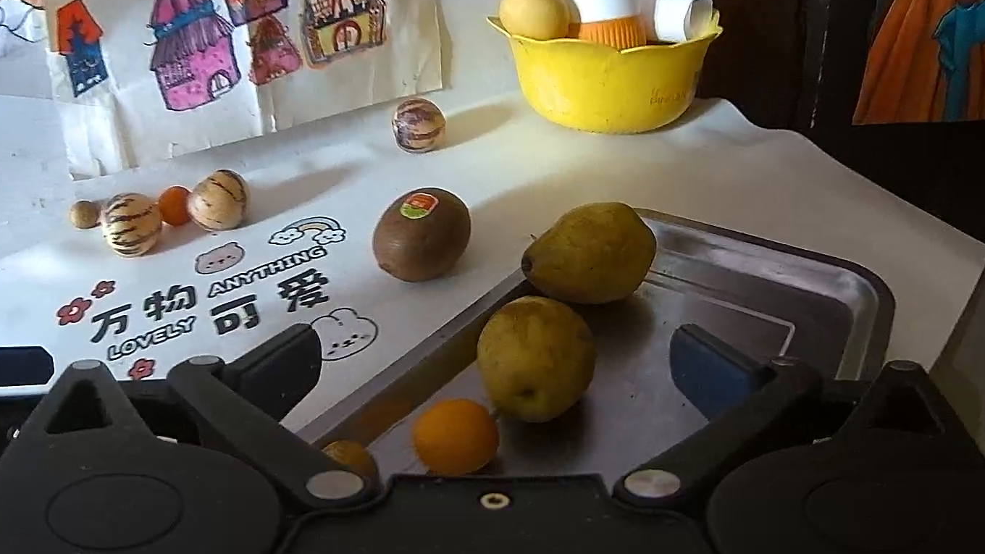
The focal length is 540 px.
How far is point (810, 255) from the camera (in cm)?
27.6
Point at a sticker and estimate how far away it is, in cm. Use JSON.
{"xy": [418, 204], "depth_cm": 30.9}
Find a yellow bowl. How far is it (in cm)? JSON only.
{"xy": [587, 86], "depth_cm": 43.0}
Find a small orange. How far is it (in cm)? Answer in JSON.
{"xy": [454, 436], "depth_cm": 19.5}
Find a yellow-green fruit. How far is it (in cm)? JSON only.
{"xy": [595, 256], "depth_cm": 26.9}
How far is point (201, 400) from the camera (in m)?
0.07
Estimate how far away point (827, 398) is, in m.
0.07
